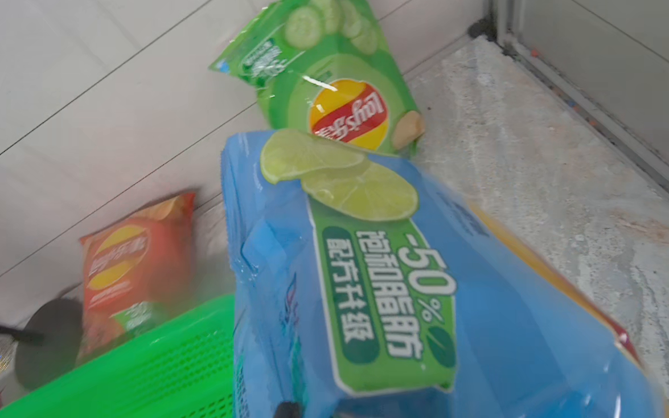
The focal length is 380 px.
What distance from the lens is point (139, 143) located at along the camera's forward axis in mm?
412

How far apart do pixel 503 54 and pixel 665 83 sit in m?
0.148

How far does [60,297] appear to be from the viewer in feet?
1.719

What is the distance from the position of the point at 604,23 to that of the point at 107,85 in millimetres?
469

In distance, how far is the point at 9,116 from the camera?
33.1 centimetres

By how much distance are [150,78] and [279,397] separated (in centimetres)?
36.6

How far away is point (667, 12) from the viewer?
12.35 inches

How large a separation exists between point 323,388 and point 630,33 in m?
0.415

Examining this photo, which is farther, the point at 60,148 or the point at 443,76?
the point at 443,76

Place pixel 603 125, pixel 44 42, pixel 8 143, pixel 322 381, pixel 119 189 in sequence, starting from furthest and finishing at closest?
pixel 119 189 > pixel 603 125 > pixel 8 143 > pixel 44 42 > pixel 322 381

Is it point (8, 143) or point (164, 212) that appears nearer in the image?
point (8, 143)

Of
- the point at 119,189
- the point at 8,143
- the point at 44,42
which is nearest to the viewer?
the point at 44,42

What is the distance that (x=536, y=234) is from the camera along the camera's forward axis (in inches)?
14.15

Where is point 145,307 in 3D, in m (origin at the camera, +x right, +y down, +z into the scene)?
(-0.195, 0.094, 0.377)

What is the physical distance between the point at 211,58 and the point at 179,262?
213 mm

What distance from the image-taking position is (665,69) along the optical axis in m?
0.340

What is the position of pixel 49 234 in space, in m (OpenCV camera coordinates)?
(-0.359, 0.030, 0.449)

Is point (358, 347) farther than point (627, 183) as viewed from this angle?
No

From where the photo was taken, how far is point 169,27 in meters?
0.339

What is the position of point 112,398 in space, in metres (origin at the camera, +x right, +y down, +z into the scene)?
(-0.218, 0.172, 0.359)

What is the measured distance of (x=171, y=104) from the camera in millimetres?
395

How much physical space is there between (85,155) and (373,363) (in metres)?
0.430

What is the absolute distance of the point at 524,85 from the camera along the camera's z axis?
1.379 ft
